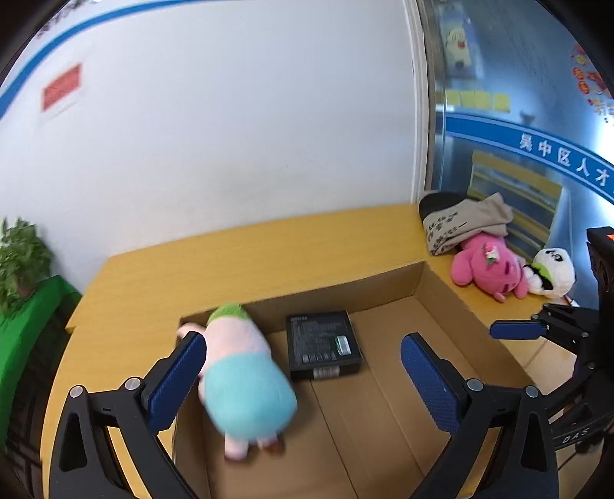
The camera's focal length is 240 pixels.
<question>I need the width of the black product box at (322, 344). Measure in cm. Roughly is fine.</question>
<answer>Around 10 cm, I'd say.</answer>
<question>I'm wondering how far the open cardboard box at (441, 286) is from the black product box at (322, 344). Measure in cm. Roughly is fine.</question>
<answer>About 24 cm apart.</answer>
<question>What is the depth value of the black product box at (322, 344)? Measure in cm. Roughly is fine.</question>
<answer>Maybe 32 cm.</answer>
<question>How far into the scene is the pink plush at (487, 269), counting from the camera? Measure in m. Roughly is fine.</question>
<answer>Its depth is about 0.41 m.</answer>
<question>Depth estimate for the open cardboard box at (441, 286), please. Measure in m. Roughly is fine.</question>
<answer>The depth is 0.37 m.</answer>
